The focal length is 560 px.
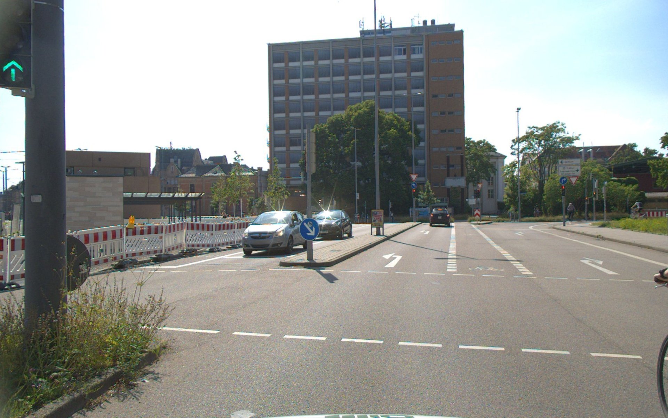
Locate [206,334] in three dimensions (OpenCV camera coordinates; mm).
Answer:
(-1599, 1482, 6774)

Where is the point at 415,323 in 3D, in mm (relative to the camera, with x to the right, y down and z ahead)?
(1047, 1531, 7674)

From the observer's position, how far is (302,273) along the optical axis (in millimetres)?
13268

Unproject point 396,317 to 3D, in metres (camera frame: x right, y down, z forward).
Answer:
(0.81, 1.52, 7.98)

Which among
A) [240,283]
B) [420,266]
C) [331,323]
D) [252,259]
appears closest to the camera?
[331,323]

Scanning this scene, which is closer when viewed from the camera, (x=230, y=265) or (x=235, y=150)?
(x=230, y=265)

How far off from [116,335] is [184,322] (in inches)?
91.9

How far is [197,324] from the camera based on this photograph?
7.45 m

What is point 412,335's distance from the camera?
6.80 metres

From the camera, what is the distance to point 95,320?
502cm

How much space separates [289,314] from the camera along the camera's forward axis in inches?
325

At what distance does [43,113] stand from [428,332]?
4963 millimetres

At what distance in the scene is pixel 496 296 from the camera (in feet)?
32.7

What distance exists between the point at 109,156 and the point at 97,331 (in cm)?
5711

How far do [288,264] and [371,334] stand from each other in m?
8.25

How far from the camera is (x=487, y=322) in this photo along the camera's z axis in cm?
772

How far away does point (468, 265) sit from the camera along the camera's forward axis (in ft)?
50.4

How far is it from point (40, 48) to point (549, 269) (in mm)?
12808

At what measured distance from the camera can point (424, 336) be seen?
6.84 meters

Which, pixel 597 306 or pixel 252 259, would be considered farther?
pixel 252 259

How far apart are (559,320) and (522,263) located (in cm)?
821

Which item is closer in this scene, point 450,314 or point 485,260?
point 450,314

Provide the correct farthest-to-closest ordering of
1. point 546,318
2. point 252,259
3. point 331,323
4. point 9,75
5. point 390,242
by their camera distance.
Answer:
point 390,242 → point 252,259 → point 546,318 → point 331,323 → point 9,75
